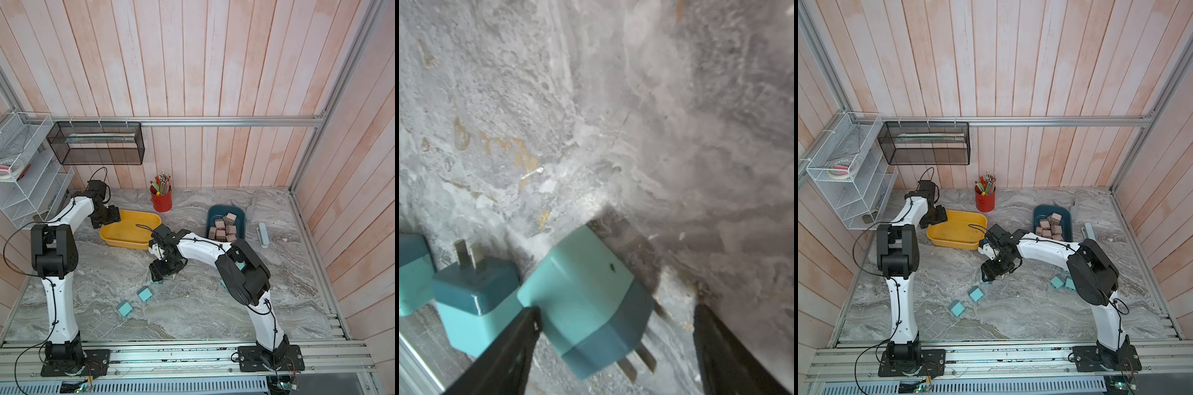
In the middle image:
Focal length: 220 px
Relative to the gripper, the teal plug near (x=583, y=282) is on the left.
